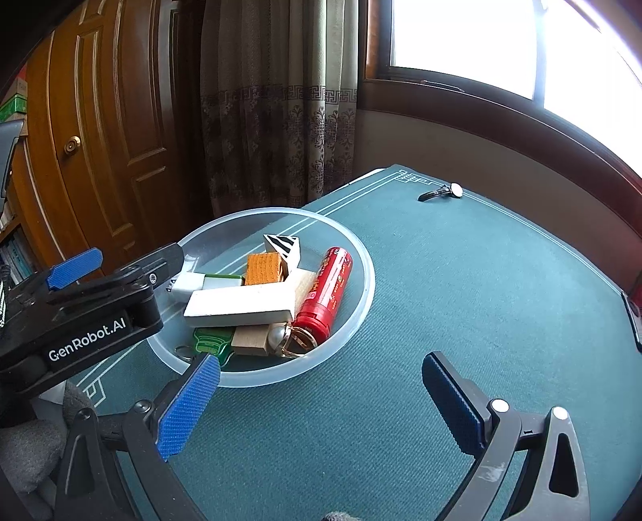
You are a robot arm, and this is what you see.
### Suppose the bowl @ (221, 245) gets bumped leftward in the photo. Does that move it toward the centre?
no

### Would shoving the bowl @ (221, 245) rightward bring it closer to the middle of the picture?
yes

